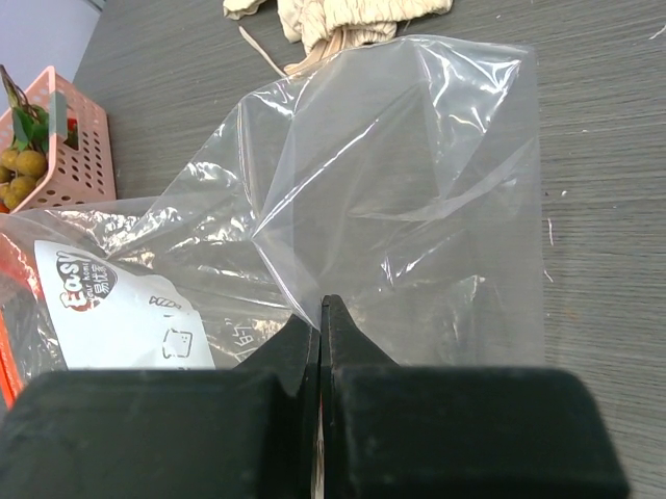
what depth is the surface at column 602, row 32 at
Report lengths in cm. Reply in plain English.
The surface at column 602, row 32 lies at roughly 25.7 cm from the camera.
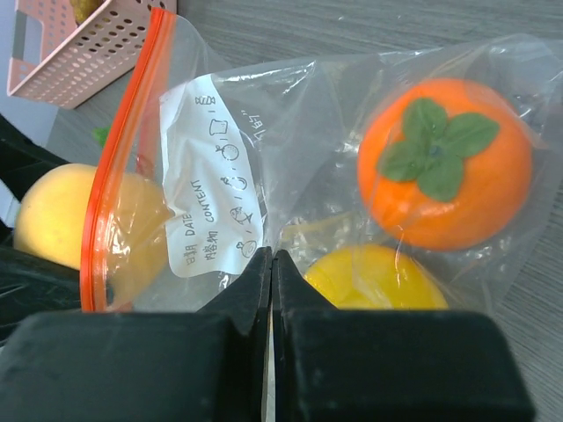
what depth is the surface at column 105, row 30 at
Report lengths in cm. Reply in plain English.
The surface at column 105, row 30 lies at roughly 37.1 cm from the camera.
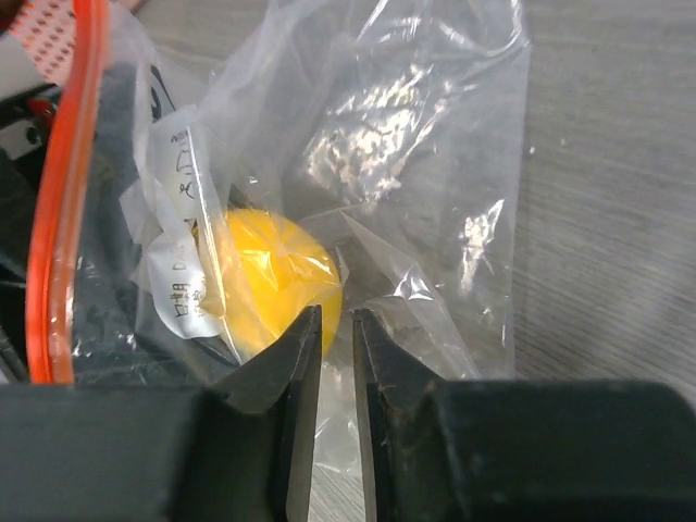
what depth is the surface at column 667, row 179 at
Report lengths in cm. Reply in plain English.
The surface at column 667, row 179 lies at roughly 15.0 cm from the camera.
